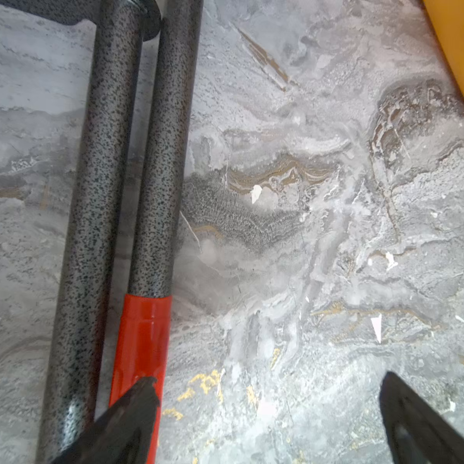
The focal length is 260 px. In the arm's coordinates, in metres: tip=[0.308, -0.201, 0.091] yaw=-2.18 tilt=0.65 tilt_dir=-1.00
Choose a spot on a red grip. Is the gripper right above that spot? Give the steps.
Red grip: at (146, 313)
Where the gripper would land: (235, 335)
Gap right in the image ≈ -0.051 m
Gap up in the image ≈ 0.018 m
Image right, in the arm's axes = (cos(yaw), sin(yaw)) = (cos(-2.18), sin(-2.18)) = (-0.572, -0.820)
Image up, in the arm's axes = (-sin(yaw), cos(yaw)) = (0.820, -0.572)
Move = gap right × image right + gap up × image up = -0.051 × (-0.572, -0.820) + 0.018 × (0.820, -0.572) = (0.044, 0.032) m
Goal = tip + move = (0.308, -0.201) + (0.044, 0.032) = (0.352, -0.169) m
Distance to move = √(0.044² + 0.032²) = 0.054 m
Lined up (within 0.02 m)? 0.054 ≥ 0.02, so no
